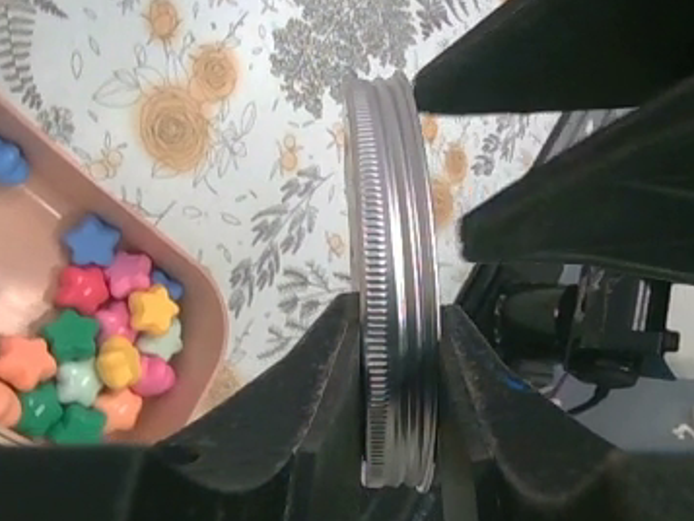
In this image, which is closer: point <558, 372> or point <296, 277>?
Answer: point <296, 277>
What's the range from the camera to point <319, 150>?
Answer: 46.9 centimetres
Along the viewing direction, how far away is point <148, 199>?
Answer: 38.4 centimetres
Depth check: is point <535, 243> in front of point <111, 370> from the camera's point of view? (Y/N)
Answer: Y
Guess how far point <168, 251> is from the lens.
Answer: 34.7 centimetres
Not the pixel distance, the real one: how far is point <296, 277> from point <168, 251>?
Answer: 11.9 centimetres
